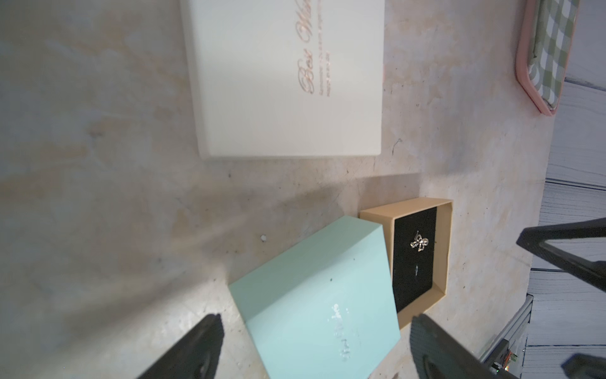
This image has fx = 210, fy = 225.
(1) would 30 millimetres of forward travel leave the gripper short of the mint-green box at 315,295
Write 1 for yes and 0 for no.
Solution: 0
